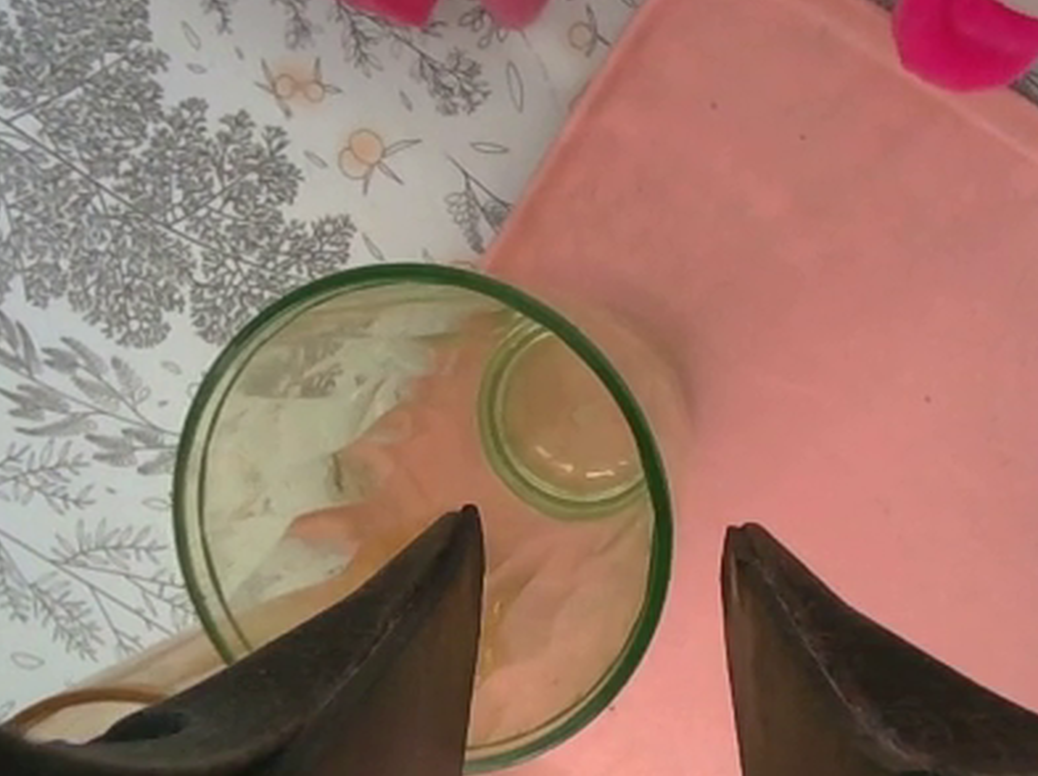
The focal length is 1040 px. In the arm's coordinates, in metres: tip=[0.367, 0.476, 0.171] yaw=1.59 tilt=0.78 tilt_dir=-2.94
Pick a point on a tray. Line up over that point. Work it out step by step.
Tray: pixel (1031, 389)
Spot straight below the gripper: (700, 421)
Error right in the image ≈ 0.089 m
Error up in the image ≈ 0.011 m
Image right, in the arm's axes = (cos(yaw), sin(yaw)) = (cos(1.59), sin(1.59)) = (-0.019, 1.000)
Image up, in the arm's axes = (-sin(yaw), cos(yaw)) = (-1.000, -0.019)
Move = error right * image right + error up * image up = 0.089 * (-0.019, 1.000) + 0.011 * (-1.000, -0.019) = (-0.013, 0.089) m
Target = tip + move = (0.367, 0.476) + (-0.013, 0.089) = (0.354, 0.565) m
Distance to move = sqrt((-0.013)^2 + 0.089^2) = 0.090 m
Lined up before the move (within 0.02 m)? 0.090 >= 0.02, so no
